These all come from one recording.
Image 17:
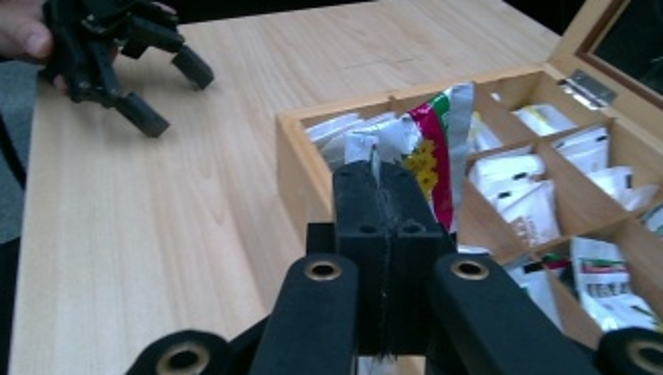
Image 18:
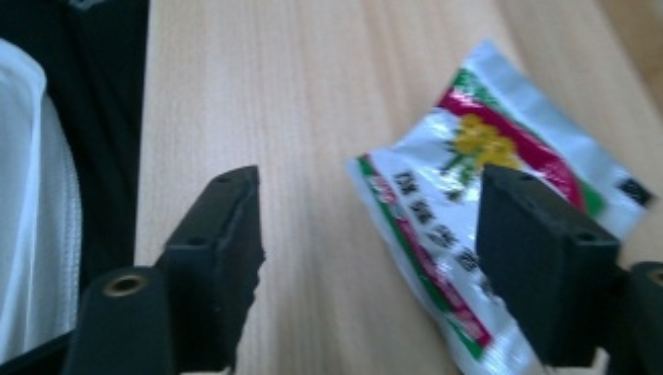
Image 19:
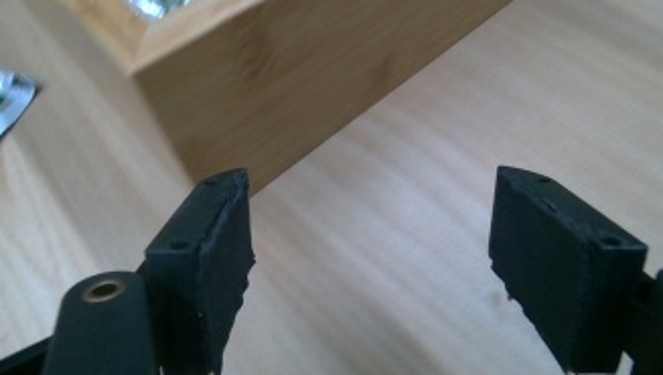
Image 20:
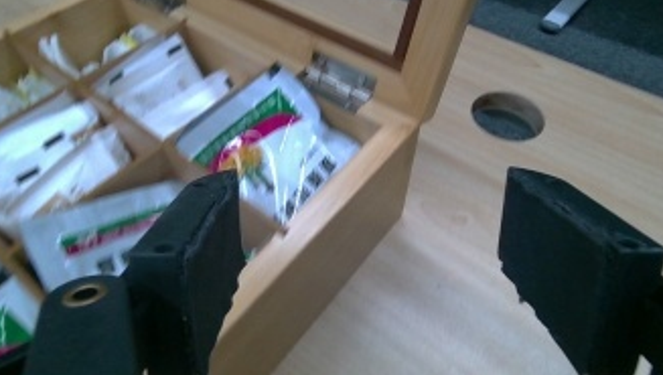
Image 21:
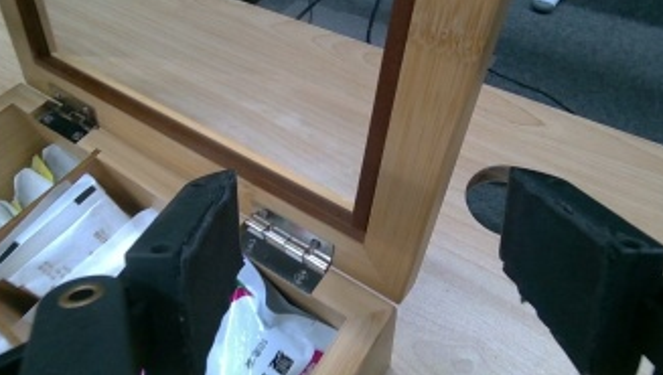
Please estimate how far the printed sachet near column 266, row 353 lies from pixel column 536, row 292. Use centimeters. 10.3 cm
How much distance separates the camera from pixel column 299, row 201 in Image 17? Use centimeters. 28.2 cm
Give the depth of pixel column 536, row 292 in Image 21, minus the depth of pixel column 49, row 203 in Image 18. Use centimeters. -6.5 cm
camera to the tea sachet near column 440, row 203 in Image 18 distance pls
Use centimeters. 12.5 cm
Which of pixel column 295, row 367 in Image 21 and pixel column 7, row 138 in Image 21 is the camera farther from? pixel column 7, row 138 in Image 21
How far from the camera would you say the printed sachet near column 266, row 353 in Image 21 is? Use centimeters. 15.8 cm
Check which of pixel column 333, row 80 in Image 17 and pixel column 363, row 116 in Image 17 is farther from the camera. pixel column 333, row 80 in Image 17
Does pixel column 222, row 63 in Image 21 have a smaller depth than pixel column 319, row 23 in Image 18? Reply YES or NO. NO
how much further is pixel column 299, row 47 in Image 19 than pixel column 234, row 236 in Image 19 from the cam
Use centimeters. 4.3 cm
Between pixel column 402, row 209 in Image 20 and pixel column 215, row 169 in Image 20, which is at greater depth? pixel column 402, row 209 in Image 20
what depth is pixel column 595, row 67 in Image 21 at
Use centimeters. 124.7 cm
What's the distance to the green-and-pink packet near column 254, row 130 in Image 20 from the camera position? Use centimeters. 21.0 cm
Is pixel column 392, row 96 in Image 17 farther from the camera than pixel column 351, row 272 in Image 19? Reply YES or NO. YES
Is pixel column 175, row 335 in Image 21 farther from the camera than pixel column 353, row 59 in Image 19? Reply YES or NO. NO
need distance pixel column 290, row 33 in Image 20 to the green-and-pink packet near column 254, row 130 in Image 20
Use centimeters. 5.5 cm
